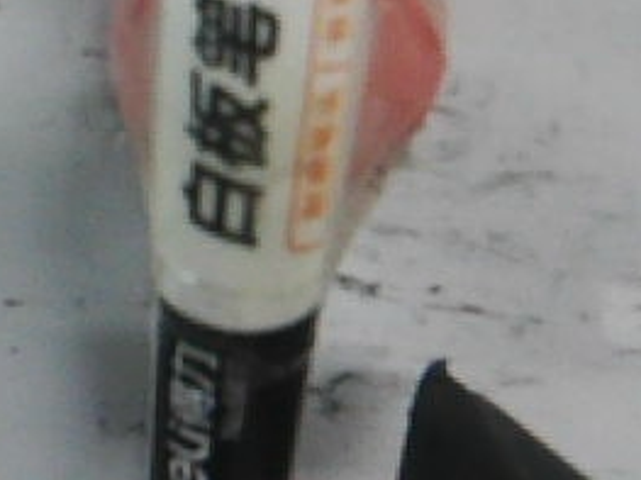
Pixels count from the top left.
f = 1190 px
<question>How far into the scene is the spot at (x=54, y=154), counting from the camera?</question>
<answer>0.120 metres.</answer>
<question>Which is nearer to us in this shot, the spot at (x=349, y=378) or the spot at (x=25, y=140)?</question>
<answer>The spot at (x=25, y=140).</answer>
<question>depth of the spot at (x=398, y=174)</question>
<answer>0.123 metres.</answer>
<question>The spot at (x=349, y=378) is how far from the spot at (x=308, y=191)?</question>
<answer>0.050 metres.</answer>
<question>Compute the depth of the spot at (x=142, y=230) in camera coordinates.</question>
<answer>0.127 metres.</answer>
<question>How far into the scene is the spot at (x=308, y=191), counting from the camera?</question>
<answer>0.095 metres.</answer>
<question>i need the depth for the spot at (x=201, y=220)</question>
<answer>0.097 metres.</answer>
